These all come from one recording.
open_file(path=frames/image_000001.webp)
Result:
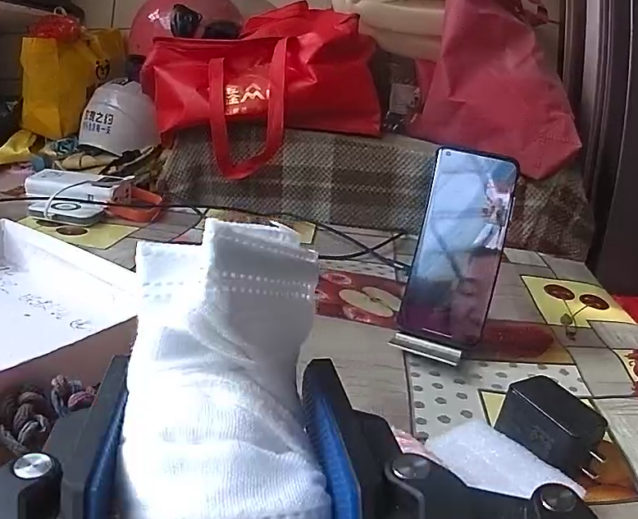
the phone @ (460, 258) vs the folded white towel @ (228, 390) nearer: the folded white towel
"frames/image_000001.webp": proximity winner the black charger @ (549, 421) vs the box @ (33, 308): the black charger
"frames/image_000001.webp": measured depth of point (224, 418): 3.4 inches
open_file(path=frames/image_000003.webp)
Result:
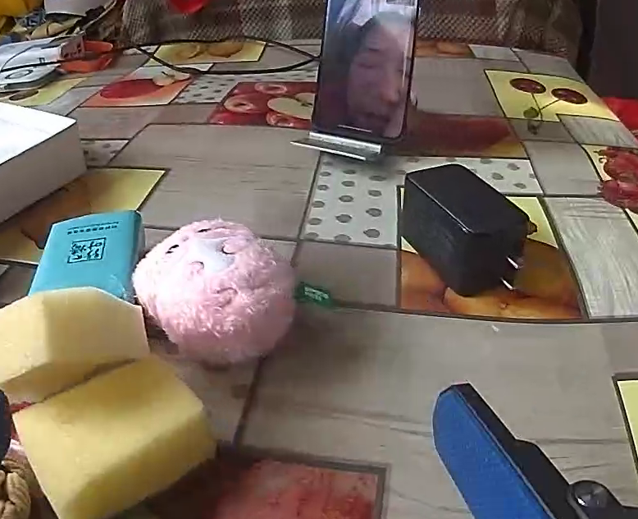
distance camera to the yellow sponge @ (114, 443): 5.4 inches
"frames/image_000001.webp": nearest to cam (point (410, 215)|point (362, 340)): point (362, 340)
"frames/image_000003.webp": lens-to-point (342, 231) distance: 11.3 inches
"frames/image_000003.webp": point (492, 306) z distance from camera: 9.3 inches
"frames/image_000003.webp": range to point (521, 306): 9.3 inches
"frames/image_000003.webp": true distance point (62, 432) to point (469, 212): 7.8 inches
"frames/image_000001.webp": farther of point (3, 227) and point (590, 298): point (590, 298)
